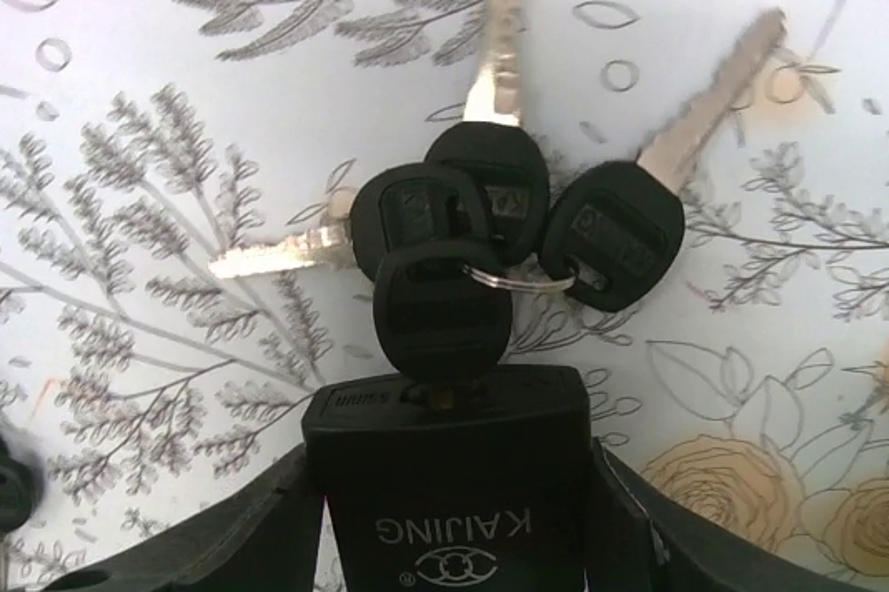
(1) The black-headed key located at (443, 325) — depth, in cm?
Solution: I'd estimate 12.4 cm.
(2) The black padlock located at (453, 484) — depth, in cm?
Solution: I'd estimate 12.6 cm.
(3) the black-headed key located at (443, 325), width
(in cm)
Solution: I'd put it at 2.6 cm.
